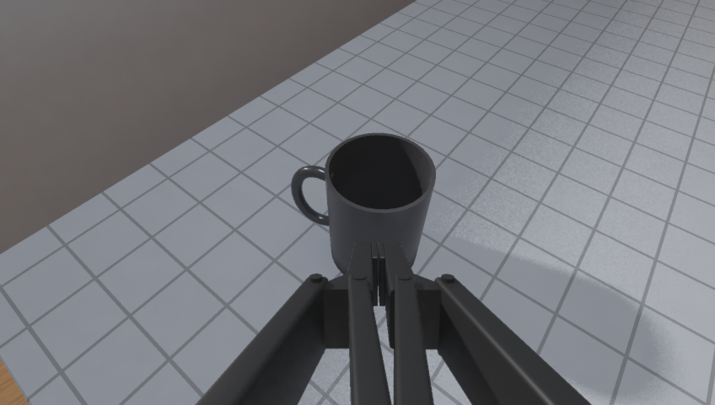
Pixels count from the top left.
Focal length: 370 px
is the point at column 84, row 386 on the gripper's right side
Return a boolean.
False
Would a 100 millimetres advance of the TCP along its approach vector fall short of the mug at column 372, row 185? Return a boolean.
True
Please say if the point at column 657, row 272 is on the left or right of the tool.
Right, no doubt.
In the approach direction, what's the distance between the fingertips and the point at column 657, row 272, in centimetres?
Around 16.7 centimetres forward.
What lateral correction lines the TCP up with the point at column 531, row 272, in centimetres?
Should be 15.1 centimetres right.
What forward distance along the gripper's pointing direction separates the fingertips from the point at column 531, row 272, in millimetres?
Still 163 millimetres.
